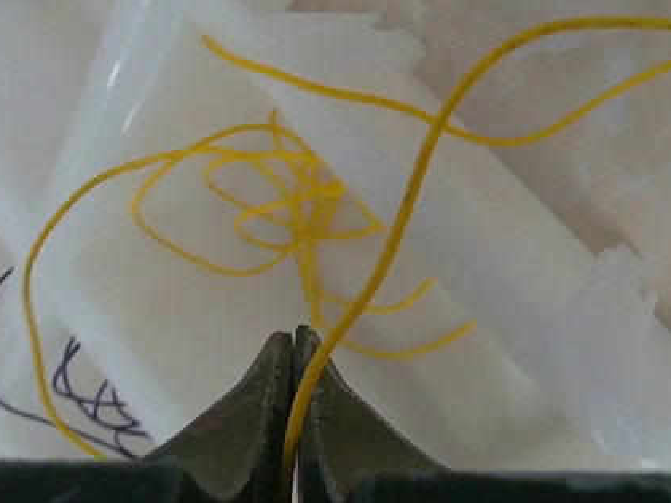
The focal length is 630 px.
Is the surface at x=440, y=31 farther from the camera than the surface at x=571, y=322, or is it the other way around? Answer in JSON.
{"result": "surface at x=440, y=31"}
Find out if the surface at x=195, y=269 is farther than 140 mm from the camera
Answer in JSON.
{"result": true}
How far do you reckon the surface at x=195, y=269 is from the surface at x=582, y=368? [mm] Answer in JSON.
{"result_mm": 147}
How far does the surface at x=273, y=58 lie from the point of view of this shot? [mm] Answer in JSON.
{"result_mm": 134}
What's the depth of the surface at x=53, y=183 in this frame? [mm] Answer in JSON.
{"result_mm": 192}
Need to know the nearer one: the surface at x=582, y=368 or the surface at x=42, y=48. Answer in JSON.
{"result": "surface at x=582, y=368"}
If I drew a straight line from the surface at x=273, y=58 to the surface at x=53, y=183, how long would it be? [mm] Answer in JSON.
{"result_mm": 97}
